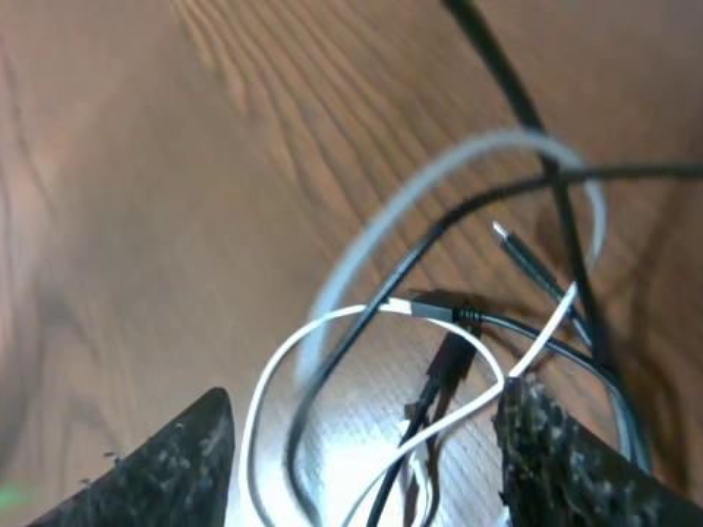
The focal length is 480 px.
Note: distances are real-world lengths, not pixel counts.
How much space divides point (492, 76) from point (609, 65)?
52 mm

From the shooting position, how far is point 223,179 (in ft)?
1.010

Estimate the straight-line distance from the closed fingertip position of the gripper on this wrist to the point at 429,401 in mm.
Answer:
117

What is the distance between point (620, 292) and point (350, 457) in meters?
0.134

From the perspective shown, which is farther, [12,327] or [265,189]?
[12,327]

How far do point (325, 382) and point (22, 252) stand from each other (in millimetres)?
327

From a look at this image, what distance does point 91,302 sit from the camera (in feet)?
1.114

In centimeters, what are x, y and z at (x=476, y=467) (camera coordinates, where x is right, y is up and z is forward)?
(5.0, -8.2, 19.0)

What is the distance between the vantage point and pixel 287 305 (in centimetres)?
25.6

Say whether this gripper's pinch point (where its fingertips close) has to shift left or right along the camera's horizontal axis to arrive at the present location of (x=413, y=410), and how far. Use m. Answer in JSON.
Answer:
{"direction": "right", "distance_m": 0.027}

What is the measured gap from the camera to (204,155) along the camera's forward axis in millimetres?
323

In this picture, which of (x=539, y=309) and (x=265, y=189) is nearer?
(x=539, y=309)

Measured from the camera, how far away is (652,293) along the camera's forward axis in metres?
0.177

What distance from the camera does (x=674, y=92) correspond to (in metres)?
0.192

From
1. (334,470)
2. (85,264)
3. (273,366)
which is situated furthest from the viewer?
(85,264)

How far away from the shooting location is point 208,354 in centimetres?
27.3

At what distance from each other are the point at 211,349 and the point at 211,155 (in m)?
0.131

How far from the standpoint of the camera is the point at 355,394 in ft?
0.732

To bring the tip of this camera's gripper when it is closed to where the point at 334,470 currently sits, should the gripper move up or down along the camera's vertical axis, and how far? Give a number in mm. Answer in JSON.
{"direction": "down", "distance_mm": 61}

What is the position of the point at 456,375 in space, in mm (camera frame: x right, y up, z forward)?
(45, -48, 203)

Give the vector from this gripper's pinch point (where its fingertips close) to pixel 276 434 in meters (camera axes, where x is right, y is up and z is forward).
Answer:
(-0.038, -0.051, 0.143)

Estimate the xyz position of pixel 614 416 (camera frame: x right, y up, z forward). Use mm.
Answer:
(96, -56, 172)

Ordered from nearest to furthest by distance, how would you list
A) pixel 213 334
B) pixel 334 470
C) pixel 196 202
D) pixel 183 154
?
pixel 334 470, pixel 213 334, pixel 196 202, pixel 183 154

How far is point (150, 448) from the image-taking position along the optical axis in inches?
2.95

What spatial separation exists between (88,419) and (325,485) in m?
0.183

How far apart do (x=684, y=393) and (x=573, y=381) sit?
0.117 ft

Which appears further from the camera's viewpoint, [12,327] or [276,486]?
[12,327]
